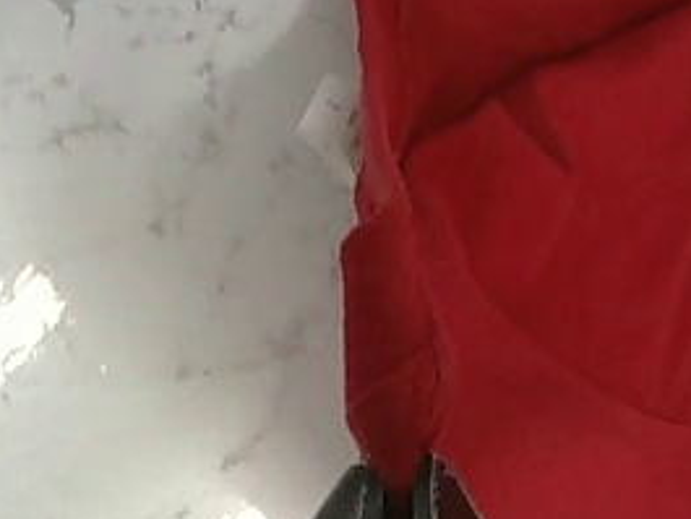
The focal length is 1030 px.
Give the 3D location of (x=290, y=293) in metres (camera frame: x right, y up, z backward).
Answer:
(-0.014, -0.009, -0.275)

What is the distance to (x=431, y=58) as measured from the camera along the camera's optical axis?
0.894 ft

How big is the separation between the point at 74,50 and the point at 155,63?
1.8 centimetres

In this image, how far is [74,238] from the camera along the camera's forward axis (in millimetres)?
243

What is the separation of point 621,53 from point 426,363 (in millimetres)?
185

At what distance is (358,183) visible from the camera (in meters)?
0.272

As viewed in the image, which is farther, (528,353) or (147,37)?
(528,353)

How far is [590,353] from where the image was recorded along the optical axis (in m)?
0.330

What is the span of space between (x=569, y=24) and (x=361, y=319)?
0.574ft

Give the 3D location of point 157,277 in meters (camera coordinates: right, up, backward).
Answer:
(-0.046, -0.005, -0.256)

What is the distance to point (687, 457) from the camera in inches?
14.46

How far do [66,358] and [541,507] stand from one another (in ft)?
0.558

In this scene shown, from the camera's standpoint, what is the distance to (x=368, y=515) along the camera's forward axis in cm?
11.3

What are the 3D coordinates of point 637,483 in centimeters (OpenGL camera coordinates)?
(10.6, -8.1, -35.9)

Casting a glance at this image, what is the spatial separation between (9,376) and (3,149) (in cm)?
5.4

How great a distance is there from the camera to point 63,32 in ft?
0.753

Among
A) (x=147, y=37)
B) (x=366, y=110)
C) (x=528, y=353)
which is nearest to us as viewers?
(x=147, y=37)

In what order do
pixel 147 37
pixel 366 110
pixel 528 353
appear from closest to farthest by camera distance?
pixel 147 37
pixel 366 110
pixel 528 353

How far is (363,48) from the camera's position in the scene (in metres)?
0.255

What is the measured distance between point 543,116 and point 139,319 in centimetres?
12.5

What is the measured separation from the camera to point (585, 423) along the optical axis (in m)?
0.337

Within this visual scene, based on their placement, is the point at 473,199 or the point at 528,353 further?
the point at 528,353

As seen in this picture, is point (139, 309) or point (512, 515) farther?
point (512, 515)
